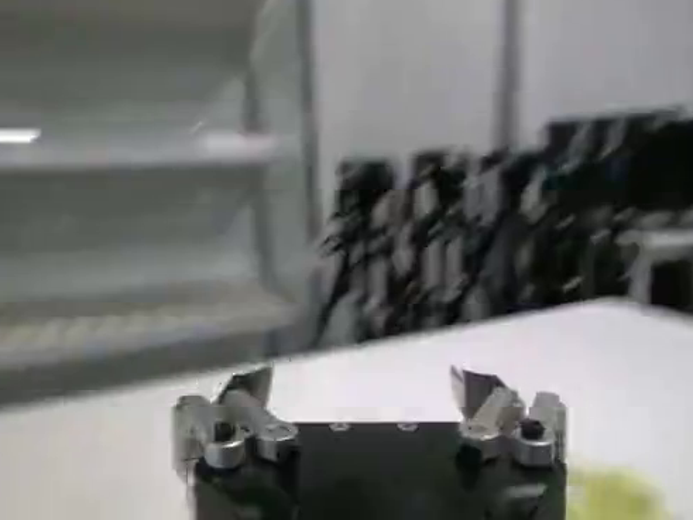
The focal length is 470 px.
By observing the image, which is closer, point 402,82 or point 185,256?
point 185,256

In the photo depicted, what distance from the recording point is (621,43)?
2053 mm

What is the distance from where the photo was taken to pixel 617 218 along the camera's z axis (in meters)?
1.481

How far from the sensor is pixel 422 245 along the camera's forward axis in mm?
1278

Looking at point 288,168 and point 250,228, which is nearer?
point 288,168

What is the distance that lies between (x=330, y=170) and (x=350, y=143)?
4.82 inches

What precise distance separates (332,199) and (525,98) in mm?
962

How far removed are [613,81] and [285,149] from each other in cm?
177.5

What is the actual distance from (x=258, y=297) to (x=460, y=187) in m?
0.650

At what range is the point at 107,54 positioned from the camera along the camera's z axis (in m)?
1.170

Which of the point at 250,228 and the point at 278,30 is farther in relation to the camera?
the point at 250,228

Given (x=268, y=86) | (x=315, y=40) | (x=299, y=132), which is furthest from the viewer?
(x=315, y=40)

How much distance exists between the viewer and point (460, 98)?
1.805m

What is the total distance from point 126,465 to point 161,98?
42.88 inches

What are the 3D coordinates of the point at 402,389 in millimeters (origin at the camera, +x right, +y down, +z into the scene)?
(62, 144, 519)

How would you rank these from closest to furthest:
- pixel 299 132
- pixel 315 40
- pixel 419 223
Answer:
pixel 299 132 < pixel 419 223 < pixel 315 40

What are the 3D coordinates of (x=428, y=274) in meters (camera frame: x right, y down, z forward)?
(0.234, 0.043, 1.350)

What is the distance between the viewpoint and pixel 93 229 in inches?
46.98

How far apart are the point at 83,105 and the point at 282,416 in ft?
3.537

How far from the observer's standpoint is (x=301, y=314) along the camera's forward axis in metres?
1.015

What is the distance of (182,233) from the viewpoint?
128.2cm

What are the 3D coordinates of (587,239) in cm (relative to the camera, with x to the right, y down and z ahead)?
(78.8, -6.7, 153.7)

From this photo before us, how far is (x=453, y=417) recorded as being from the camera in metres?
0.459
